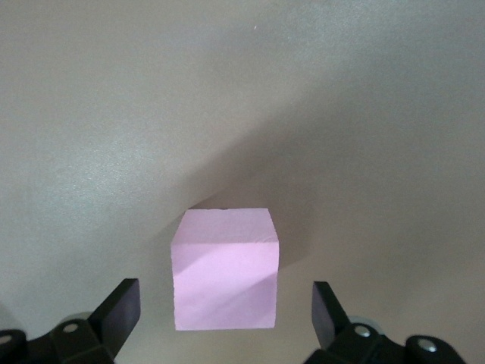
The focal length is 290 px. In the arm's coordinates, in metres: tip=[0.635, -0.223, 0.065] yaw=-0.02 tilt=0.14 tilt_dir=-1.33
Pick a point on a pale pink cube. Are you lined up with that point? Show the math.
Pale pink cube: pixel (224, 267)
Going straight down, the gripper lands at: (226, 285)
Gap right in the image: about -0.001 m
Gap up in the image: about 0.012 m
Image right, in the arm's axes = (cos(yaw), sin(yaw)) = (cos(-0.02), sin(-0.02)) = (1.000, -0.020)
Image up, in the arm's axes = (-sin(yaw), cos(yaw)) = (0.020, 1.000)
Move = gap right * image right + gap up * image up = -0.001 * (1.000, -0.020) + 0.012 * (0.020, 1.000) = (-0.001, 0.012) m
Goal = tip + move = (0.635, -0.223) + (-0.001, 0.012) = (0.634, -0.211) m
Length of the move = sqrt((-0.001)^2 + 0.012^2) = 0.012 m
Lined up (within 0.02 m)? 0.012 < 0.02, so yes
